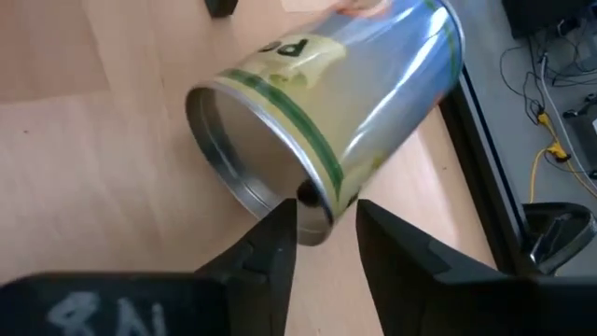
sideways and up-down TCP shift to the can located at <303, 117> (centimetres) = left 0.9 and up 3.9
